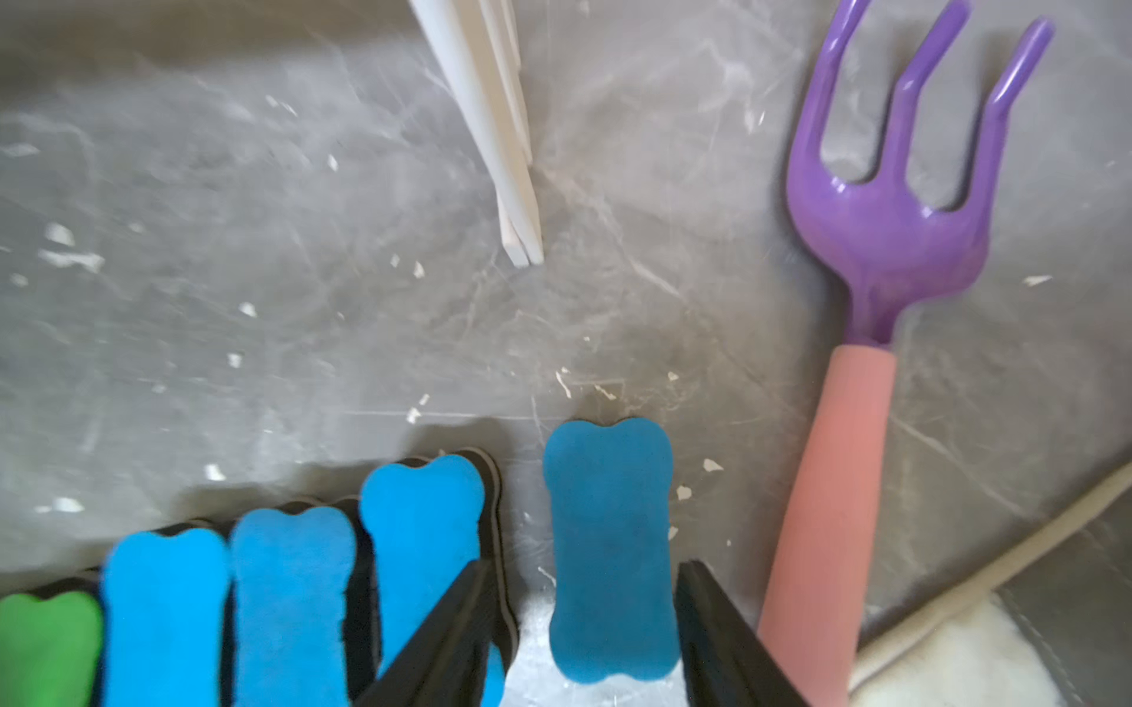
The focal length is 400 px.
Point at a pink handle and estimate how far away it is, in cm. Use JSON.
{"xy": [819, 572], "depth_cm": 11.7}
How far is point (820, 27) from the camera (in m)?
0.15
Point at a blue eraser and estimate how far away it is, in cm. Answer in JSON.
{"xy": [607, 467], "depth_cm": 11.6}
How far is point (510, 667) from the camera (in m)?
0.14
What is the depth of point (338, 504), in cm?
13.0
